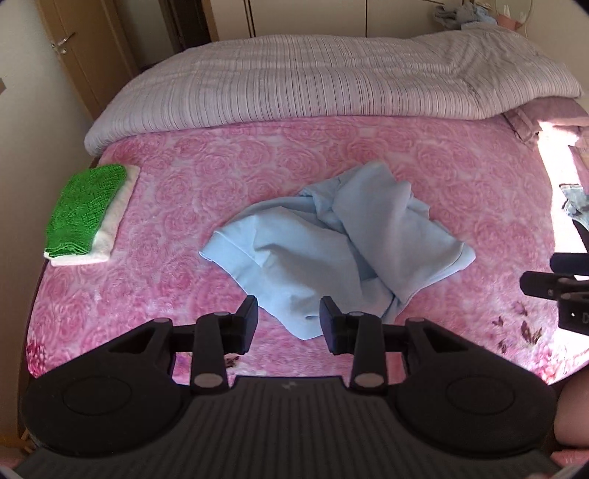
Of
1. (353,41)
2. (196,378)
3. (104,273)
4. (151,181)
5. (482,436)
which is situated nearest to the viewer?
(482,436)

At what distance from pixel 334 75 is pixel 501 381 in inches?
33.76

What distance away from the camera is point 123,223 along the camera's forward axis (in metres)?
0.606

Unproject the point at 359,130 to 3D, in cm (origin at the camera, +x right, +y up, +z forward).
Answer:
(19.4, 30.7, 72.6)

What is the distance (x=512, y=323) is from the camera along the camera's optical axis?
0.402 m

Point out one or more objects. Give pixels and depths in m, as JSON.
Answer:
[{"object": "striped lilac quilt", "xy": [313, 80], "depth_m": 0.717}, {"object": "crumpled light blue garment", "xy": [332, 239], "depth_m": 0.486}, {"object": "folded green knit", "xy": [85, 210], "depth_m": 0.509}, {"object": "pink rose-patterned bed", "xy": [176, 228], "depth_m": 0.589}]

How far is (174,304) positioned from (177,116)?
0.569 metres

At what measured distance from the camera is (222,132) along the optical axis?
77.0 centimetres

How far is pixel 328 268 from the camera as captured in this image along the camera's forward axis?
0.455m

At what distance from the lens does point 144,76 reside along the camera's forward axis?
2.699ft

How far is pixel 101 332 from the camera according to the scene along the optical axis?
0.446 m

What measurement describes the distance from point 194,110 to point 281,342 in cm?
68.2

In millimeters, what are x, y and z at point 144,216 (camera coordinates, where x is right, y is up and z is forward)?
(-358, 57, 613)

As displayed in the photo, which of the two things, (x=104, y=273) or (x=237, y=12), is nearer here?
(x=104, y=273)

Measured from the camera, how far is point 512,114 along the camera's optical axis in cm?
70.1

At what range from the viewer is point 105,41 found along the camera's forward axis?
1141mm

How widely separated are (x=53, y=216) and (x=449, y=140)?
1.116m

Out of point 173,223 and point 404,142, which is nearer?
point 173,223
